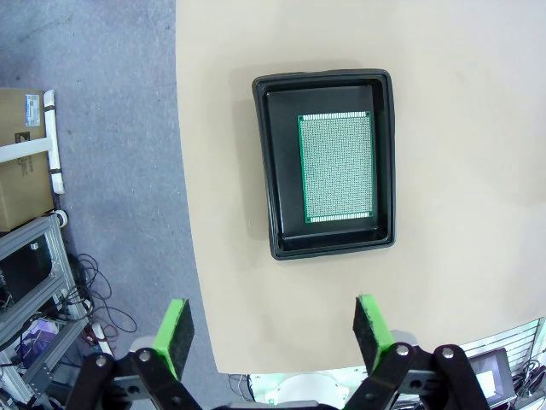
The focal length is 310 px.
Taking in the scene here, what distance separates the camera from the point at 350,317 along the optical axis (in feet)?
1.278

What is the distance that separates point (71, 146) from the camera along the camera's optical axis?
116.2 cm

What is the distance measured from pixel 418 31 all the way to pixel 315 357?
452 mm

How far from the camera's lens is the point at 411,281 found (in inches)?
14.77

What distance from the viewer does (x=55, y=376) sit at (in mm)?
1556

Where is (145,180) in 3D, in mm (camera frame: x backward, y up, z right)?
(-1214, 120, -537)

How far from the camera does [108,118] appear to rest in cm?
113.1

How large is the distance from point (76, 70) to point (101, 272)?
3.196 ft

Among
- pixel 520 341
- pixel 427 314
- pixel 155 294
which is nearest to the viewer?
pixel 427 314

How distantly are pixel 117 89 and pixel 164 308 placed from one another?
41.10 inches

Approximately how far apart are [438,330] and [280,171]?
13.64 inches

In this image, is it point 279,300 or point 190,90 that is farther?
point 279,300

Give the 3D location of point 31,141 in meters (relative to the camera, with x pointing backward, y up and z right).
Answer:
(-1.001, 0.289, -1.031)

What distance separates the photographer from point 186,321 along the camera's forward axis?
0.426 ft

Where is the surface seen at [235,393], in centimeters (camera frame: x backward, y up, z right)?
(-160.0, -109.7, -22.3)

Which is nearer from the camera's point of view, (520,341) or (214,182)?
(214,182)

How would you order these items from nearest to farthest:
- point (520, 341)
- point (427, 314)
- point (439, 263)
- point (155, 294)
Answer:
point (439, 263), point (427, 314), point (520, 341), point (155, 294)

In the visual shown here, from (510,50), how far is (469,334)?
44.0 centimetres

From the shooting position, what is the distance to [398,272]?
0.371 meters

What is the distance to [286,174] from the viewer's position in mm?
331

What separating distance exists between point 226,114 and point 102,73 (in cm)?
111.4

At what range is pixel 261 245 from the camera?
35.8 centimetres

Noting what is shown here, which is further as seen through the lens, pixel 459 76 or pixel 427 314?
pixel 427 314
